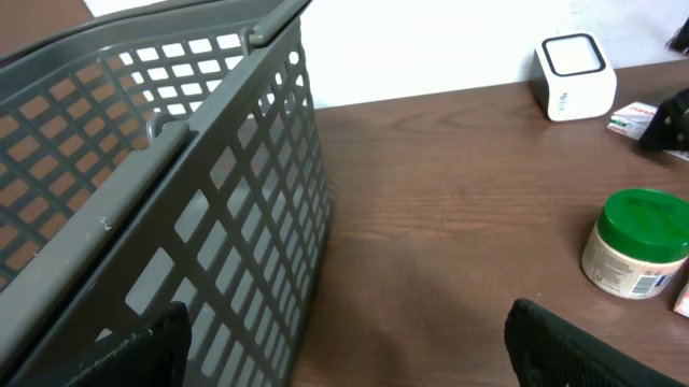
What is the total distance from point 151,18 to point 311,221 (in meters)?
0.272

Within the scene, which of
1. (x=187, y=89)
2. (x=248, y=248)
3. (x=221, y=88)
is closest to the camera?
(x=221, y=88)

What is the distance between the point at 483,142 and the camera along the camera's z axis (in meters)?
0.519

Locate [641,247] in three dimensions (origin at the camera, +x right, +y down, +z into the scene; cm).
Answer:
(23.7, 4.4, 27.8)

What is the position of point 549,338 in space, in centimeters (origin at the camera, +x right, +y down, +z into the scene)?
(4.9, 3.5, 8.4)

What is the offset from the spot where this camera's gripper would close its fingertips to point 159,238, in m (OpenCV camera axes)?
(-0.070, -0.017, 0.037)

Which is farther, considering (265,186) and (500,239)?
(500,239)

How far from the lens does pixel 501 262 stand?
375 mm

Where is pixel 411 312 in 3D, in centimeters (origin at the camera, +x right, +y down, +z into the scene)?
(6.6, 12.1, 35.6)

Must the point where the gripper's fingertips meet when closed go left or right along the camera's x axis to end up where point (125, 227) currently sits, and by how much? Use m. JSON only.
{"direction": "left", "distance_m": 0.069}

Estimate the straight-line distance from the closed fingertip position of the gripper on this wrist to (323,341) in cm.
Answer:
28.4

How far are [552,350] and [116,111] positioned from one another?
478mm

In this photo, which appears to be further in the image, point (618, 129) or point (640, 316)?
point (618, 129)

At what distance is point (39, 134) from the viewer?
1.095 ft

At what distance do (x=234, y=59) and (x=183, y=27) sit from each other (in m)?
0.059

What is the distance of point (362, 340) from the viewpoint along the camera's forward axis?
346 millimetres

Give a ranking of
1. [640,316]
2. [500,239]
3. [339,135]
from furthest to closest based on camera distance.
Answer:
[339,135], [500,239], [640,316]

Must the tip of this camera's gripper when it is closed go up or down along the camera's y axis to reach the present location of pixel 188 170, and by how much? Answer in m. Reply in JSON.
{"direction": "up", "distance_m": 0.043}

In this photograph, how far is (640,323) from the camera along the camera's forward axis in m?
0.306

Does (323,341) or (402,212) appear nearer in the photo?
(323,341)

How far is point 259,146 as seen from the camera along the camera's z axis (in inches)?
9.50

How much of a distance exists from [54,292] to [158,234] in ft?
0.144

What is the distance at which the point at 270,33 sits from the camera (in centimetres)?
20.9

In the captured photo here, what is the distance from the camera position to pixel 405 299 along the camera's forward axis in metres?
0.368

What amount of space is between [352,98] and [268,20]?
463 millimetres

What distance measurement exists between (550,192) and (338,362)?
319 millimetres

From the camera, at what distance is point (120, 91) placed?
0.409m
